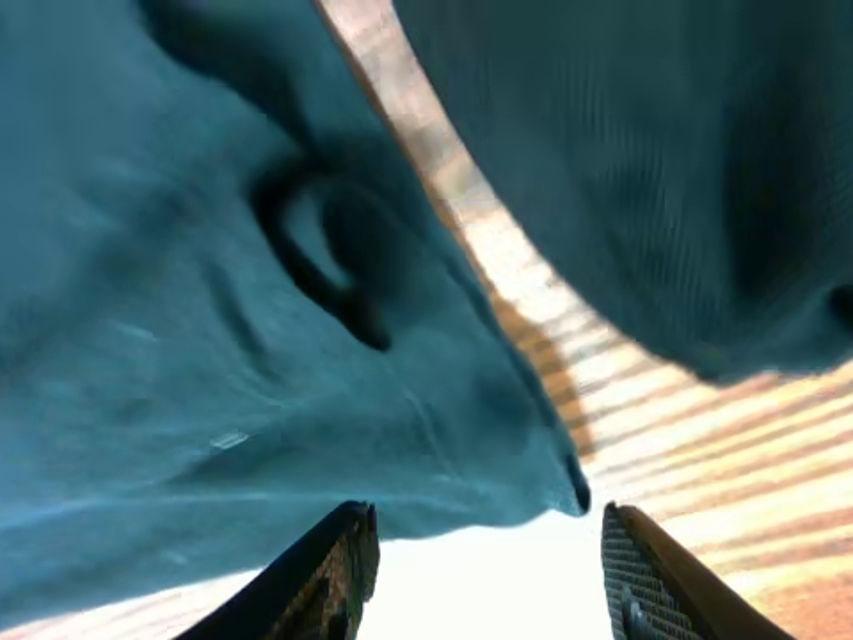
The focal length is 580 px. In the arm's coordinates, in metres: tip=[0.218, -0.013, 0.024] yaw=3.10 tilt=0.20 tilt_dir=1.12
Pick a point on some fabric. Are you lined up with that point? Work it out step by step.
Fabric: at (223, 361)
Where the gripper would land: (500, 403)
Gap right in the picture ≈ -0.048 m
Gap up in the picture ≈ 0.018 m
Picture right, in the arm's axes = (cos(yaw), sin(yaw)) = (cos(3.10), sin(3.10)) = (-0.999, 0.042)
Picture up, in the arm's axes = (-sin(yaw), cos(yaw)) = (-0.042, -0.999)
Move = gap right × picture right + gap up × picture up = -0.048 × (-0.999, 0.042) + 0.018 × (-0.042, -0.999) = (0.047, -0.020) m
Target = tip + move = (0.218, -0.013) + (0.047, -0.020) = (0.265, -0.033) m
Length of the move = √(0.047² + (-0.020)²) = 0.051 m
Lined up (within 0.02 m)? 0.051 ≥ 0.02, so no
